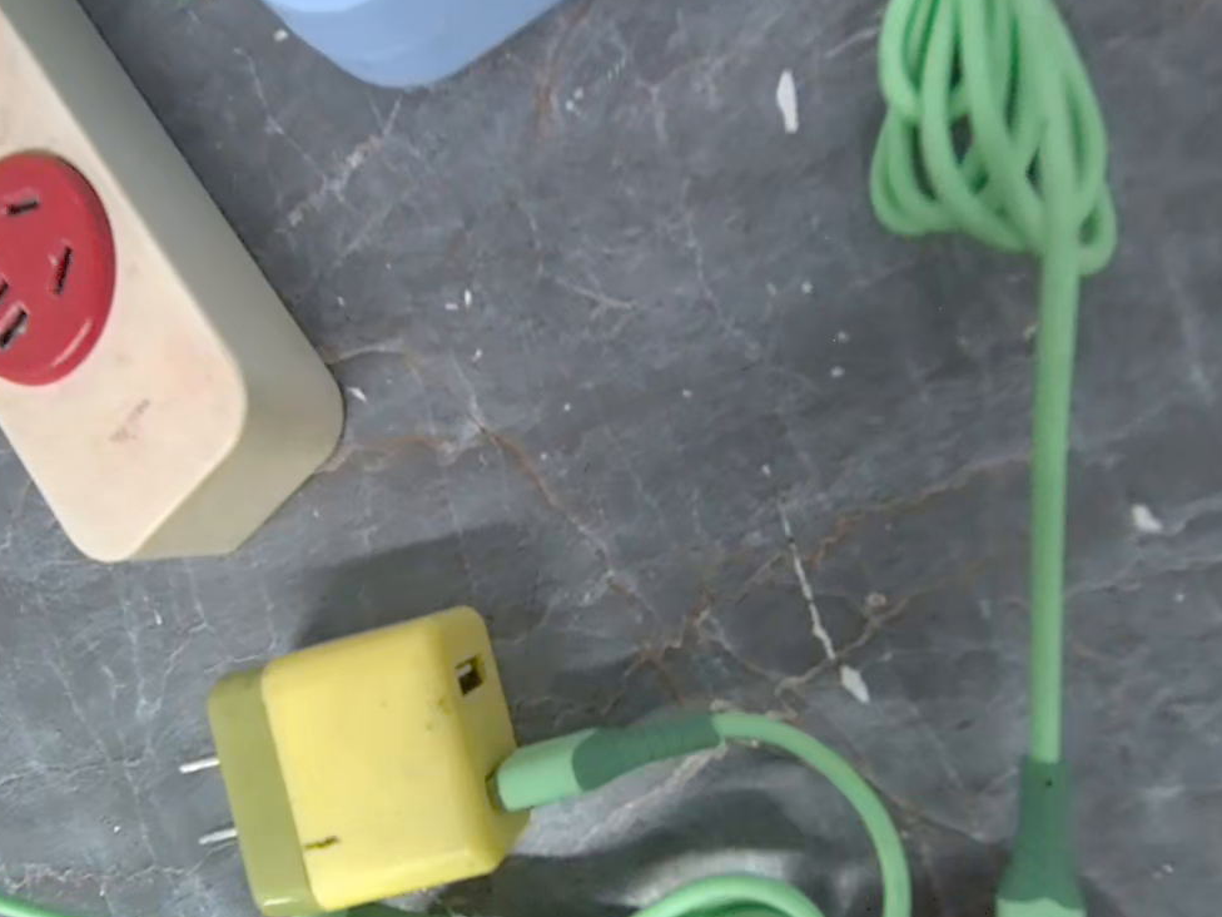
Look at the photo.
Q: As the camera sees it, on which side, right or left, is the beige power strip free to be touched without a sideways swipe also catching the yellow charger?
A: left
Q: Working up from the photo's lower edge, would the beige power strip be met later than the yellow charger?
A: yes
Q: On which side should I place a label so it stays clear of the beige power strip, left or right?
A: right
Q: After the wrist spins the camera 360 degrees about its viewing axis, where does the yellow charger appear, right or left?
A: left
